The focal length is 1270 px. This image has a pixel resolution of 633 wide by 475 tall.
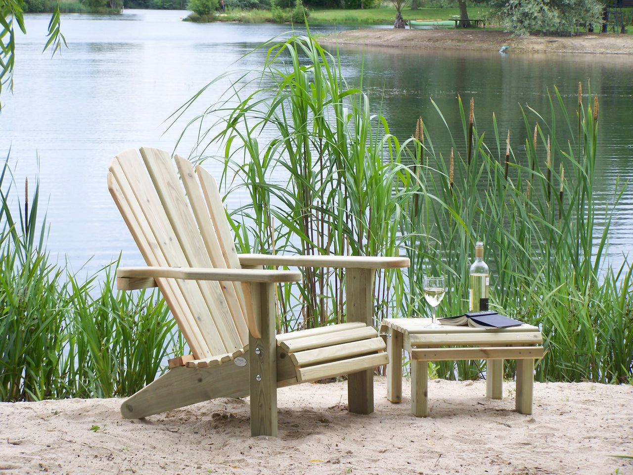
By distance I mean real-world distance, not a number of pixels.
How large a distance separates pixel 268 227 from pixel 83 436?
2014 mm

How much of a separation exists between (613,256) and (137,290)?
325 cm

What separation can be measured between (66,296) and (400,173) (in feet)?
4.95

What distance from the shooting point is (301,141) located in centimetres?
499

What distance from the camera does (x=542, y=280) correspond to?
5684 millimetres

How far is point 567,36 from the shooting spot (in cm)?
4881

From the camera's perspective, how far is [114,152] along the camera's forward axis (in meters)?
16.4

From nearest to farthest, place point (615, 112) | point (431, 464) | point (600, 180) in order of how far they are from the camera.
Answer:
point (431, 464) → point (600, 180) → point (615, 112)

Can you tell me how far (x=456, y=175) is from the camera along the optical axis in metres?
12.4

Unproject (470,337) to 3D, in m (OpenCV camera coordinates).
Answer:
(0.48, 0.31, 3.96)

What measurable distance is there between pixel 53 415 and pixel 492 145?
1415 centimetres

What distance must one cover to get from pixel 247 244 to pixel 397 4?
65789mm

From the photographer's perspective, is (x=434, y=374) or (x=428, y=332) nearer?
(x=428, y=332)

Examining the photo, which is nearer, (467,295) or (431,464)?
(431,464)

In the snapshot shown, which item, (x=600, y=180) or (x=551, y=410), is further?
(x=600, y=180)

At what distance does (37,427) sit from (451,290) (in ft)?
7.26

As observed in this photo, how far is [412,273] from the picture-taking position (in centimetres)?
545

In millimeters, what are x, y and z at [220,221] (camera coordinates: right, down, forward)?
(-345, -58, 4586)

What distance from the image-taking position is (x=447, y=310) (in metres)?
5.04

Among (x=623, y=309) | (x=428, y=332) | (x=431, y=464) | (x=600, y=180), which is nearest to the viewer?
(x=431, y=464)

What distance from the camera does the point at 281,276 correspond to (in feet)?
11.2

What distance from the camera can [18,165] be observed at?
14937 mm

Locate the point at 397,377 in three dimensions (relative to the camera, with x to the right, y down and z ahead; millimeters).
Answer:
(280, 482, 4379)
